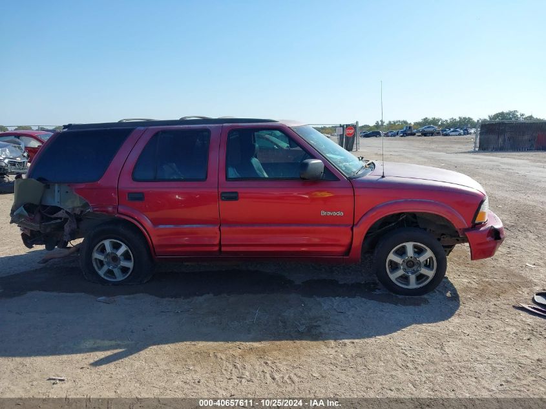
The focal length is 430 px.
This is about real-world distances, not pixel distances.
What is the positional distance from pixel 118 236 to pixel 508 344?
13.4ft

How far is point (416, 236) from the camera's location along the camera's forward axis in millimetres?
4566

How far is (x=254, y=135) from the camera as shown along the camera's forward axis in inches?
192

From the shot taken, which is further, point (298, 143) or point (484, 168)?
point (484, 168)

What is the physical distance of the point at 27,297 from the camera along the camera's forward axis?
15.8 ft

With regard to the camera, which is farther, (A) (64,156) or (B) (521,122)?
(B) (521,122)

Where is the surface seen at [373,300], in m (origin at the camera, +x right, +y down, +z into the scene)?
(1.06, 1.02, 4.55)

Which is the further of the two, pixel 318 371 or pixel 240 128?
pixel 240 128

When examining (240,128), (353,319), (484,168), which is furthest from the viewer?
(484,168)

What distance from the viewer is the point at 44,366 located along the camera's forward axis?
11.4 feet

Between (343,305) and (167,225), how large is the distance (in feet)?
7.00

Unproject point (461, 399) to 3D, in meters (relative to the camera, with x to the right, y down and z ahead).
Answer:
(1.29, 1.34, 2.95)

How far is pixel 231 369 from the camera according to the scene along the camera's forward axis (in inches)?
132

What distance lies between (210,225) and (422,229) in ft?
7.63

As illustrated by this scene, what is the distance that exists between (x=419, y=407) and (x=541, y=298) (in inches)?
97.0

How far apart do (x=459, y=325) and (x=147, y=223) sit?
134 inches

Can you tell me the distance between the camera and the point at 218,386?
3141 mm

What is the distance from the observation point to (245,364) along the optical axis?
11.2 ft

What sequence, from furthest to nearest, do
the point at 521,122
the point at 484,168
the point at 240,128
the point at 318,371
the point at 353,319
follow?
1. the point at 521,122
2. the point at 484,168
3. the point at 240,128
4. the point at 353,319
5. the point at 318,371

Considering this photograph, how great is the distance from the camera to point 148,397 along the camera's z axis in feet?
9.98

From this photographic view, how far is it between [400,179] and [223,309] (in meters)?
2.33

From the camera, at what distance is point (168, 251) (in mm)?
4969

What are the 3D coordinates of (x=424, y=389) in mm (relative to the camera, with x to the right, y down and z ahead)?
(1080, 1321, 3068)
